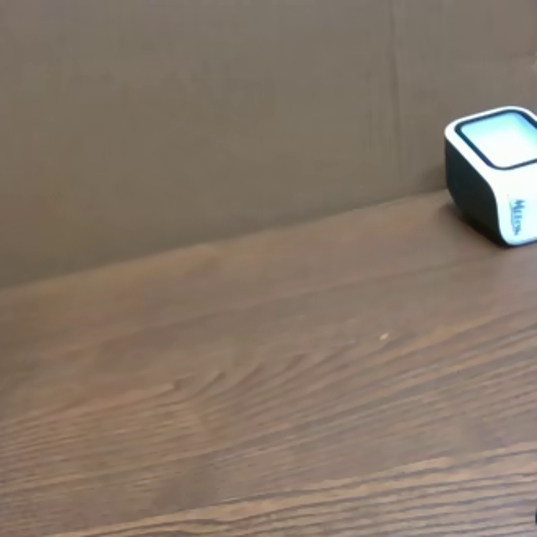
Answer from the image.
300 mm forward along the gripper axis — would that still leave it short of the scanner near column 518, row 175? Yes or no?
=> Yes.
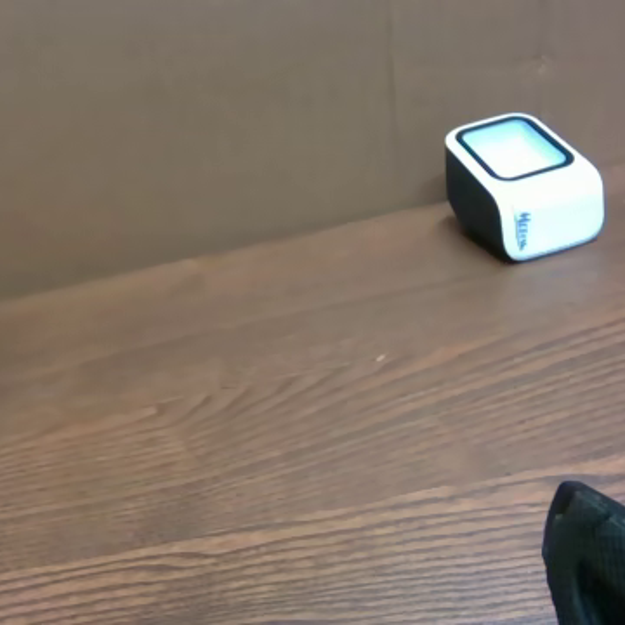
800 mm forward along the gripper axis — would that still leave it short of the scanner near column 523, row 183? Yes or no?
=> No.
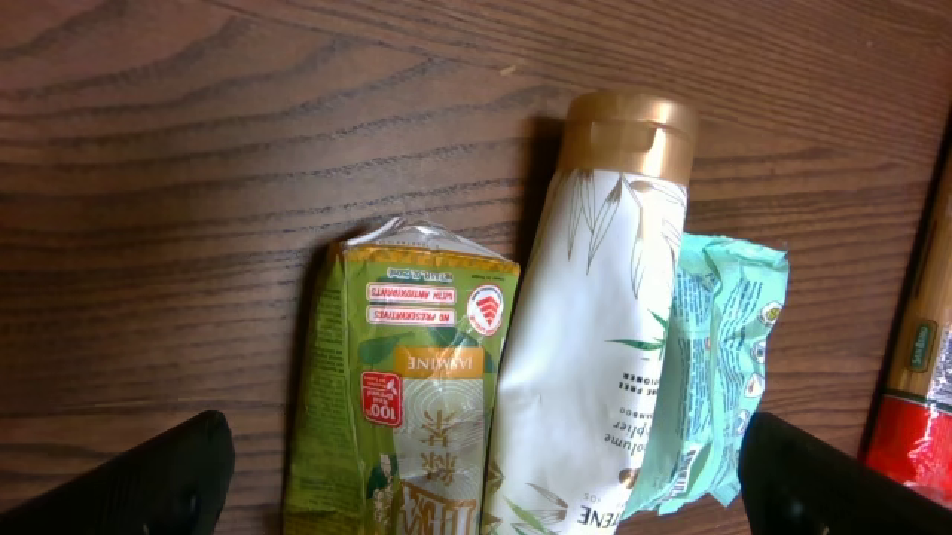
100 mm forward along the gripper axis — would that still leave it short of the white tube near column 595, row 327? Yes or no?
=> No.
